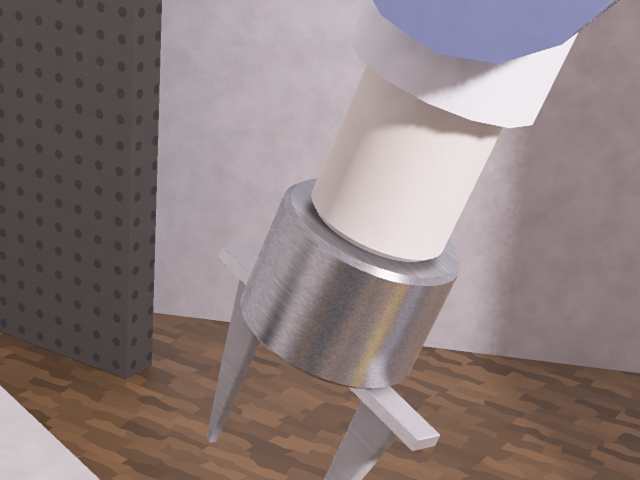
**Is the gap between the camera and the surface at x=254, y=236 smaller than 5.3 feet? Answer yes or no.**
No

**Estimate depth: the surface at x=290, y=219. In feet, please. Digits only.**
1.7

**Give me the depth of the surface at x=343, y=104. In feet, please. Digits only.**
9.1

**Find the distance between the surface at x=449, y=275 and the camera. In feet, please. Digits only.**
1.7

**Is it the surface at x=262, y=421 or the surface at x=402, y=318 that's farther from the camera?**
surface at x=262, y=421

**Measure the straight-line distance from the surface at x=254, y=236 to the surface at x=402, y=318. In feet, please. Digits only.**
7.8

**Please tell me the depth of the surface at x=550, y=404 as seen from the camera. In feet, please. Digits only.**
8.9

